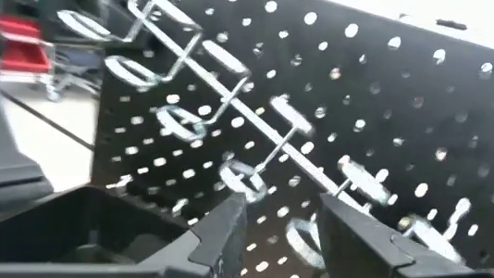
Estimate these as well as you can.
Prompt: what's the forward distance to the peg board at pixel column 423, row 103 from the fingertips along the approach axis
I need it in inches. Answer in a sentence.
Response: The peg board at pixel column 423, row 103 lies ahead of the gripper tips, along the gripper axis, by 3.1 inches.

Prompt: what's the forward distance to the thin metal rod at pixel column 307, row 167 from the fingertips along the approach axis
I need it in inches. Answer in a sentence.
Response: The thin metal rod at pixel column 307, row 167 lies ahead of the gripper tips, along the gripper axis, by 3.6 inches.

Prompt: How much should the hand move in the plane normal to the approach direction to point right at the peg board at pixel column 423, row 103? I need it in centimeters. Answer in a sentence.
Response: The sideways and vertical offset from the gripper's axis to the peg board at pixel column 423, row 103 is 9.0 centimeters to the right and 2.1 centimeters up.

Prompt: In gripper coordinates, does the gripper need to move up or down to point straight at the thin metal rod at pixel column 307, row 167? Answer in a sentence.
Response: In gripper coordinates, the vertical direction toward the thin metal rod at pixel column 307, row 167 is down.

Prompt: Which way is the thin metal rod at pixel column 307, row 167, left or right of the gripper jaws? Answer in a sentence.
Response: For alignment with the thin metal rod at pixel column 307, row 167, the direction of travel is right.

